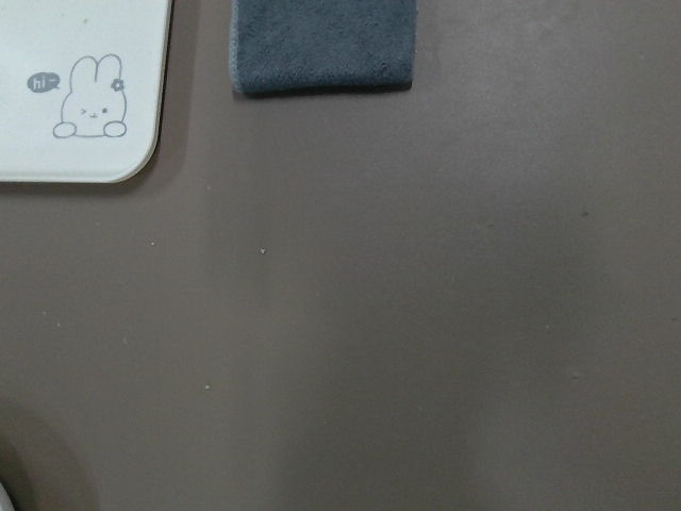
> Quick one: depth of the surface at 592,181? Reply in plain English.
I'd say 29.3 centimeters.
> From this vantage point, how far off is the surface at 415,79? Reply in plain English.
Close to 31.9 centimeters.
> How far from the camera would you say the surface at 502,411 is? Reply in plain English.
28.8 centimeters or so.
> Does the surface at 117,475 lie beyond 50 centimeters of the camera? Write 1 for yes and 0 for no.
0
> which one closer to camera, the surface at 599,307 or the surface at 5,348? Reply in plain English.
The closer one is the surface at 599,307.
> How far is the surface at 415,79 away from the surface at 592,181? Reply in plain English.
Around 12.6 centimeters.
